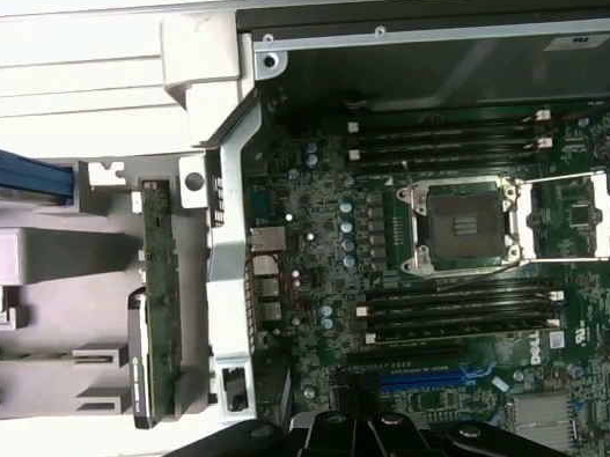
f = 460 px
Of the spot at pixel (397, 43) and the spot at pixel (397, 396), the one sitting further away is the spot at pixel (397, 396).
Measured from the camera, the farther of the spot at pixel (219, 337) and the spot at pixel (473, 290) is the spot at pixel (473, 290).
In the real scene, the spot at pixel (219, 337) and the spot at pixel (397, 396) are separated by 19.8 cm, point to point.
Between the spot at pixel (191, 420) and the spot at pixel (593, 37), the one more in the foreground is the spot at pixel (593, 37).
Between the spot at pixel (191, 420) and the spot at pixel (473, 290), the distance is 25.0 cm.
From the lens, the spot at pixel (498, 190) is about 34.5 cm away.
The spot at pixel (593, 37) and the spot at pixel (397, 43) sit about 11.4 cm from each other.
